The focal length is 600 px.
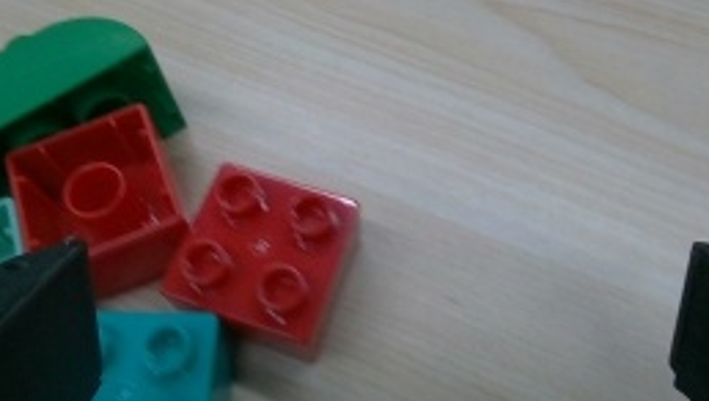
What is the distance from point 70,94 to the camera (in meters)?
0.132

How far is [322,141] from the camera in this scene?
15.4 cm

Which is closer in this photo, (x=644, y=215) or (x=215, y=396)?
(x=215, y=396)

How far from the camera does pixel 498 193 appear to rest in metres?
0.146

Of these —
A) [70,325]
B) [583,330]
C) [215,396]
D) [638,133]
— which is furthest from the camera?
[638,133]

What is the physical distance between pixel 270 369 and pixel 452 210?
0.056 m

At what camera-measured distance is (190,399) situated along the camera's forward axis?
4.14 inches

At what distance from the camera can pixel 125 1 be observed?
0.178 metres

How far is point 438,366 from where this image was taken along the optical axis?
127 mm

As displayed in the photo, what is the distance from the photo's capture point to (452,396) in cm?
12.4

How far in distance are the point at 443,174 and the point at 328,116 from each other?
3.4 cm

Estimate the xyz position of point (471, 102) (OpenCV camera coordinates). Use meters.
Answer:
(0.030, -0.025, 0.158)

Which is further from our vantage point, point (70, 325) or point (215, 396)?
point (215, 396)

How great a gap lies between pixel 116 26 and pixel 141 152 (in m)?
0.028

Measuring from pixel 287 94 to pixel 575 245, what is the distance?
0.269 feet

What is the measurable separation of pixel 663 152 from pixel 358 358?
0.091 m

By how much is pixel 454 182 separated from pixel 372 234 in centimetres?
2.5

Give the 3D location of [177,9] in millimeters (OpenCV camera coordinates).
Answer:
(-53, -56, 176)

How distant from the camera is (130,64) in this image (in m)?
0.133

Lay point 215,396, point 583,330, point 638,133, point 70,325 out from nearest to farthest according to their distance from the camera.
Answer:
point 70,325 → point 215,396 → point 583,330 → point 638,133

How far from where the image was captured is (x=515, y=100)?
158mm

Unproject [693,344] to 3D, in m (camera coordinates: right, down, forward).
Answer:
(0.047, 0.020, 0.083)

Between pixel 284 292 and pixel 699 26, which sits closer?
pixel 284 292
